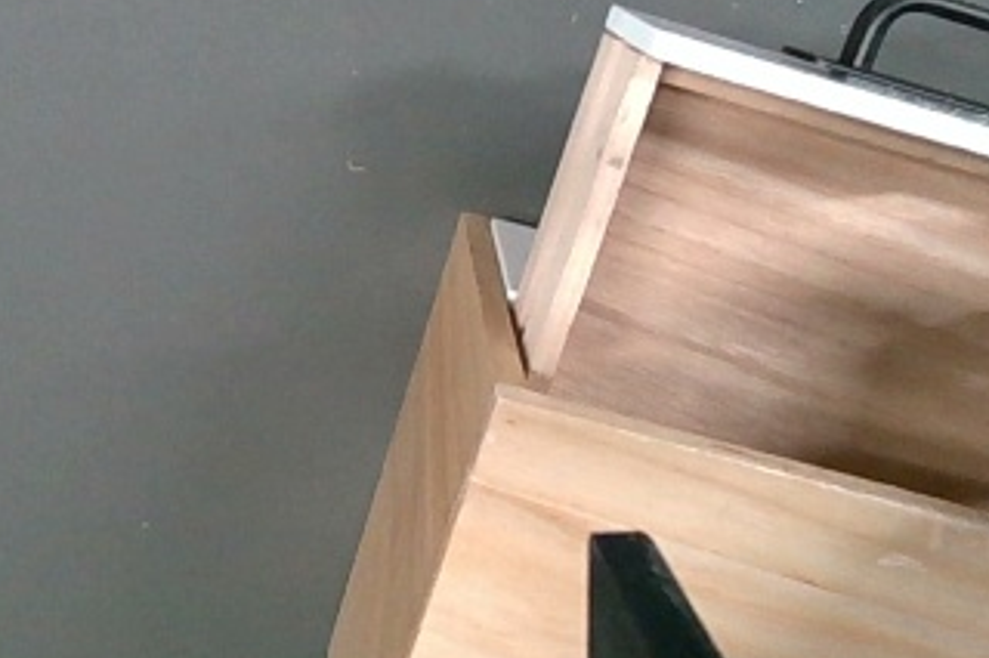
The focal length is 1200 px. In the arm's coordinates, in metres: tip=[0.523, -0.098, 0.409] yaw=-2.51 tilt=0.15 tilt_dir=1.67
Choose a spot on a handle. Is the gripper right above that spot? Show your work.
Handle: pixel (904, 1)
Going straight down, the gripper lands at: (364, 103)
Offset right in the image: about 0.186 m
Offset up in the image: about 0.060 m
Image right, in the arm's axes = (cos(yaw), sin(yaw)) = (cos(-2.51), sin(-2.51)) = (-0.807, -0.590)
Image up, in the arm's axes = (-sin(yaw), cos(yaw)) = (0.590, -0.807)
Move = offset right * image right + offset up * image up = 0.186 * (-0.807, -0.590) + 0.060 * (0.590, -0.807) = (-0.115, -0.158) m
New position = tip + move = (0.523, -0.098) + (-0.115, -0.158) = (0.408, -0.256) m
Distance to move = sqrt((-0.115)^2 + (-0.158)^2) = 0.195 m
Lined up (within 0.02 m)? 0.195 >= 0.02, so no
